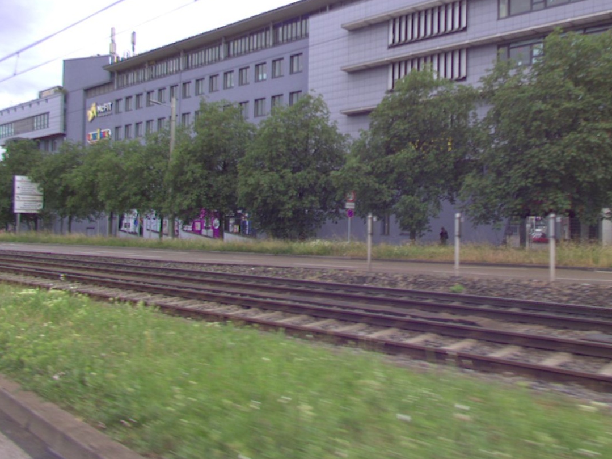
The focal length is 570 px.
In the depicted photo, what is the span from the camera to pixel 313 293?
12216 mm

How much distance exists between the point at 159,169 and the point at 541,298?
37446 mm

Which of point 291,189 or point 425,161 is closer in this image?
point 425,161

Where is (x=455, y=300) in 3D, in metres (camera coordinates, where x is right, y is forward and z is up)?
(3.04, 11.20, -1.40)

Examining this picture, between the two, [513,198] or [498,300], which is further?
[513,198]

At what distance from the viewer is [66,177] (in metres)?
55.1

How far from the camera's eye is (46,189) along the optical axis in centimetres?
5978

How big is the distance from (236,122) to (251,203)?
34.3ft

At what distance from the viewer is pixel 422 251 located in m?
26.4

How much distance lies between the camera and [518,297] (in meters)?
10.4

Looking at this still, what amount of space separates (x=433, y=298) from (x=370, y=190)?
56.6ft

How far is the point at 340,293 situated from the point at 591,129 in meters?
16.7

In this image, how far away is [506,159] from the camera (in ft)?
78.3

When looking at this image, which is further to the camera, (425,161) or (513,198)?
(425,161)

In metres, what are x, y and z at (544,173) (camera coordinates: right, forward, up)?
(9.87, 22.29, 2.23)

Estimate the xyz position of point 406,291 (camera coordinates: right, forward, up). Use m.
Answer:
(2.24, 12.30, -1.32)

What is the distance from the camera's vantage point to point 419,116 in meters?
28.6

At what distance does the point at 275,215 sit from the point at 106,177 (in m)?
19.6

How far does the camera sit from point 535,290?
432 inches

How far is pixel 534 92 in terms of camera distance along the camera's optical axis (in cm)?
2365

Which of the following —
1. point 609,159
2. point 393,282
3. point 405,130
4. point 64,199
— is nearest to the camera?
point 393,282

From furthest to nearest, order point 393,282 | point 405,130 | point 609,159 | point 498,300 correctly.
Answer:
point 405,130 → point 609,159 → point 393,282 → point 498,300

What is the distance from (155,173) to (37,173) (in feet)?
76.5
